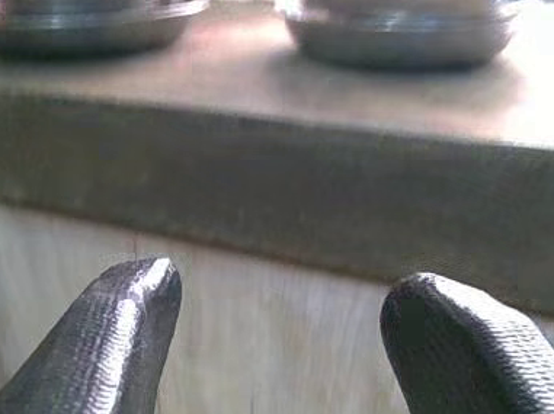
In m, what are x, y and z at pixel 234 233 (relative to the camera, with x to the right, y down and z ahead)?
(-0.023, 0.014, 0.318)

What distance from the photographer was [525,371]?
68 millimetres

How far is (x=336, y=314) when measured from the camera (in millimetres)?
346

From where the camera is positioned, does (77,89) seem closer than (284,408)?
Yes

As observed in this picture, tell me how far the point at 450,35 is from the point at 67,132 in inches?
8.65

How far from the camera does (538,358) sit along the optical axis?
0.07 meters

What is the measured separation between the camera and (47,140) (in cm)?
33.6

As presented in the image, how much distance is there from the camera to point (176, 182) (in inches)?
12.45

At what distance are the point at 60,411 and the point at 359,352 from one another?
311mm

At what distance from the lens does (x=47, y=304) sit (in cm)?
44.4

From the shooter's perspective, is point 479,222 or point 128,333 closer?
point 128,333

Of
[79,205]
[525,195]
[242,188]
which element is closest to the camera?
[525,195]

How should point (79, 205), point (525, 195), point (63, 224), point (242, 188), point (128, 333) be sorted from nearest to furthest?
point (128, 333) → point (525, 195) → point (242, 188) → point (79, 205) → point (63, 224)

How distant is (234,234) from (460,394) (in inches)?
9.75

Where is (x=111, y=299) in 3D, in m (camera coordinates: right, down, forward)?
(-0.022, 0.012, 0.077)

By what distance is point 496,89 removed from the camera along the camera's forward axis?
330 mm

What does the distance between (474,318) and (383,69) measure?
0.30 metres

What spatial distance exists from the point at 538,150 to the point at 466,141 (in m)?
0.03

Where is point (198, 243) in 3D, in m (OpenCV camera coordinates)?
(-0.045, 0.021, 0.333)

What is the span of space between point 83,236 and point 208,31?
20.7 centimetres

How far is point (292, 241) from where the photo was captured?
30.7 centimetres

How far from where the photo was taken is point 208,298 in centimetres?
37.7

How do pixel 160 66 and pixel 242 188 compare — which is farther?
pixel 160 66
